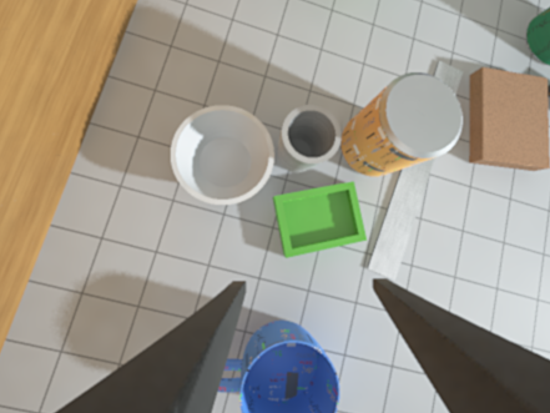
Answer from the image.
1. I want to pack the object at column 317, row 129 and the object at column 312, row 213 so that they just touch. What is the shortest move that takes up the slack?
2.0cm.
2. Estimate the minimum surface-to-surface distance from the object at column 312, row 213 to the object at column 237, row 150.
2.2cm.
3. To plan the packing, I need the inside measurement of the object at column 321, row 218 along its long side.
7.2cm.
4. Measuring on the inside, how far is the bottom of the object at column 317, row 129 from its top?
7.7cm.
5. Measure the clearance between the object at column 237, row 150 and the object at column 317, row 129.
0.6cm.
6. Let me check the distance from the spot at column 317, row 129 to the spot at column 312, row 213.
9.0cm.
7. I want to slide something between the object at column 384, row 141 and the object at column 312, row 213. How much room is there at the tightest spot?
1.5cm.
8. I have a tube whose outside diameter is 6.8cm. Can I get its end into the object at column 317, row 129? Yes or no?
No.
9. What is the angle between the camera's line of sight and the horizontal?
83 deg.
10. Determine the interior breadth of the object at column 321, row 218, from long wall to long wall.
4.8cm.
